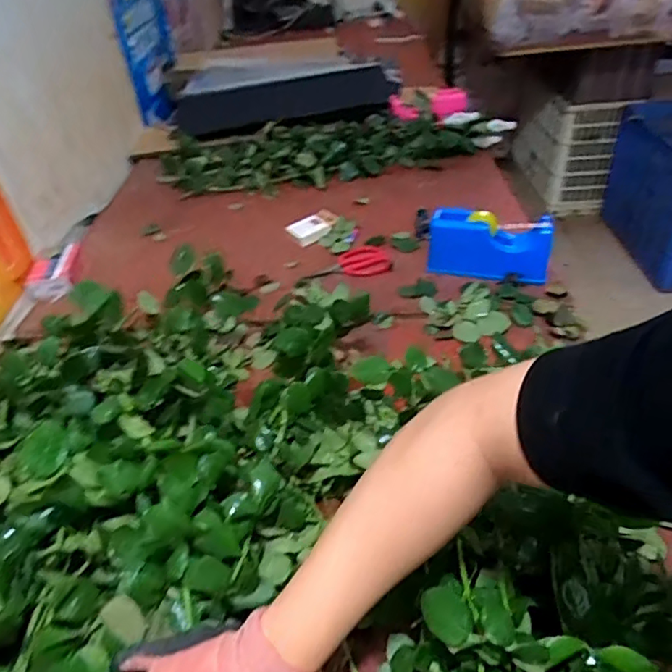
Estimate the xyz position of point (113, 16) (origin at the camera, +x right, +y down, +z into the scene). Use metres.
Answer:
(-0.657, -0.943, 1.661)

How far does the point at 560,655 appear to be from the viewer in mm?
411

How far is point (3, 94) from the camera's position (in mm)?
1064

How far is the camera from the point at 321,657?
1.274 feet

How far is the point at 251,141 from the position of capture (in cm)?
151.2

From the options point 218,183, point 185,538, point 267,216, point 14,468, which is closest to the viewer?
point 185,538

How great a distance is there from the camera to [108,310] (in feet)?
2.060

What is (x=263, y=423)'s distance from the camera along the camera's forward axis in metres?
0.696

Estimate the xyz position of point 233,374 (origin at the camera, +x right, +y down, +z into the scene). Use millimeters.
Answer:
(-152, 58, 837)

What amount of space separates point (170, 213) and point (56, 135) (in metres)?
0.294

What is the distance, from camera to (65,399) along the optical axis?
0.619 metres

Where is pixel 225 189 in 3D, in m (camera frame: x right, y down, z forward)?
(-0.271, -0.359, 1.380)

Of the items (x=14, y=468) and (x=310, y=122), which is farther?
(x=310, y=122)

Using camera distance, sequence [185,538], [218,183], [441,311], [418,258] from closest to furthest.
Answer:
[185,538]
[441,311]
[418,258]
[218,183]

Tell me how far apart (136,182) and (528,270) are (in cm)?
101.9

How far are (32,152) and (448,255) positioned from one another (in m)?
0.875

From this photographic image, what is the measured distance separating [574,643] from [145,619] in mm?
342

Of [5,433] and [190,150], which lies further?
[190,150]

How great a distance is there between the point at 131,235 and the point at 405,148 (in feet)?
2.421

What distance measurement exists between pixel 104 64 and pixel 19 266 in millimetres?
820

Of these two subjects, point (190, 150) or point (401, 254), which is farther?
point (190, 150)

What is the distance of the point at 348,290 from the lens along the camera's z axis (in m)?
0.870

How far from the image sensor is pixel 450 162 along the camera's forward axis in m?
1.475
